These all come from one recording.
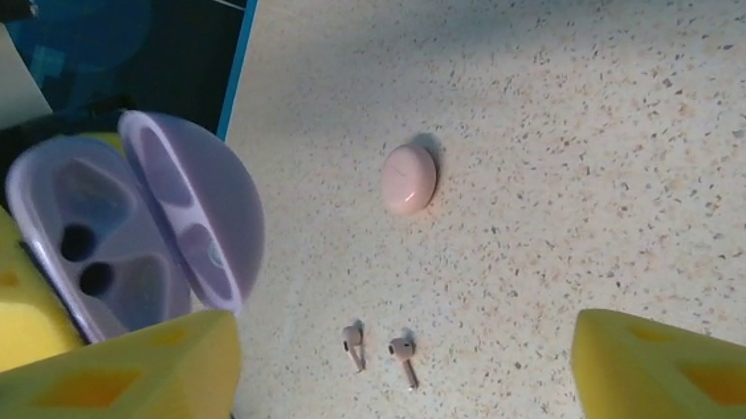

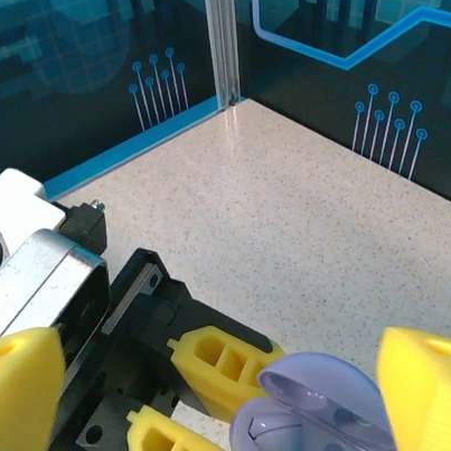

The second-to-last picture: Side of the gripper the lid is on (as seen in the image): left
